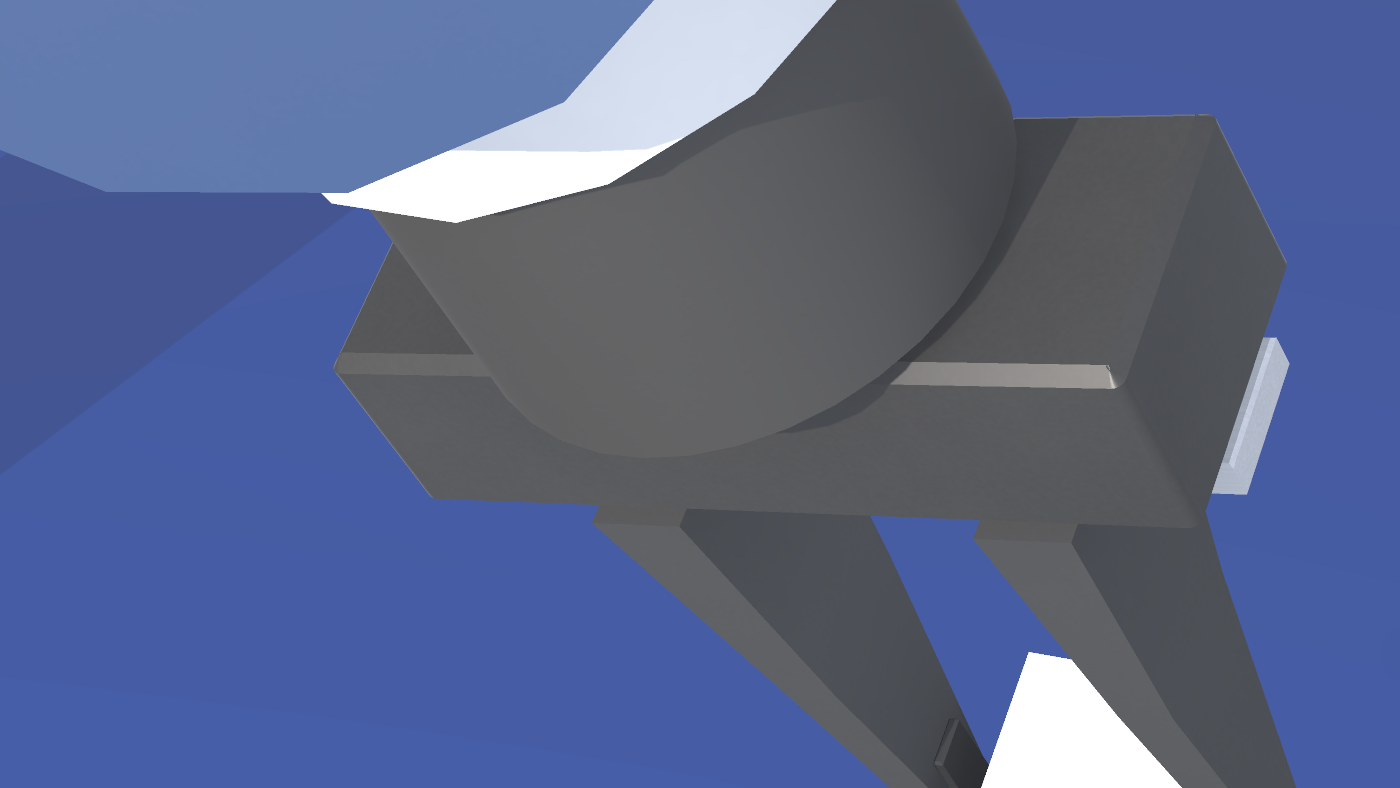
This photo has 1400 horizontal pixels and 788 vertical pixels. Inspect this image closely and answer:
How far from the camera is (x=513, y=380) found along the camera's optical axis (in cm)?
46.4

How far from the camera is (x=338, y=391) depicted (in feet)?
3.662

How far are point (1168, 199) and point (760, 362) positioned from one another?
0.166 feet

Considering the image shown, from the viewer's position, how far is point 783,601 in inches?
20.91

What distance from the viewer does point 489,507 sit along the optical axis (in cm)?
107.1

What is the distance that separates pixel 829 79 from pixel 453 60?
0.069 metres

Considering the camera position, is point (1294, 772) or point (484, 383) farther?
point (1294, 772)

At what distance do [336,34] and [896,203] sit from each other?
92mm

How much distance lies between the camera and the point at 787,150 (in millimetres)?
432

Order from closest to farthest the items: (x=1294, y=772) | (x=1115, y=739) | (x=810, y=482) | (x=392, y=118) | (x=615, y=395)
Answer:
(x=392, y=118), (x=615, y=395), (x=810, y=482), (x=1115, y=739), (x=1294, y=772)

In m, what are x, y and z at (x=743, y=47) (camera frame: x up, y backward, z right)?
(0.035, -0.416, 0.004)

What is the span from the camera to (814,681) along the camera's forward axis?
21.29 inches

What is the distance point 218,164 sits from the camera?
38.1cm

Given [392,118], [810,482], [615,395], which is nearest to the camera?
[392,118]

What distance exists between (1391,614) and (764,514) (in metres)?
0.532

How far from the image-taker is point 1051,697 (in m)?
0.568

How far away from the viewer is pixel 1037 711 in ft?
1.860

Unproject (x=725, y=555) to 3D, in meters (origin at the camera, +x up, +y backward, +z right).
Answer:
(-0.021, -0.518, 0.003)

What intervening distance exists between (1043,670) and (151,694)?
0.476 meters

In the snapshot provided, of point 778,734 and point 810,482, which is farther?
point 778,734

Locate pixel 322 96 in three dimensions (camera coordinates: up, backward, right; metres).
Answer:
(0.027, -0.376, -0.035)

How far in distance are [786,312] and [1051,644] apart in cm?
58.7

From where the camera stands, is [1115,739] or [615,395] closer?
[615,395]
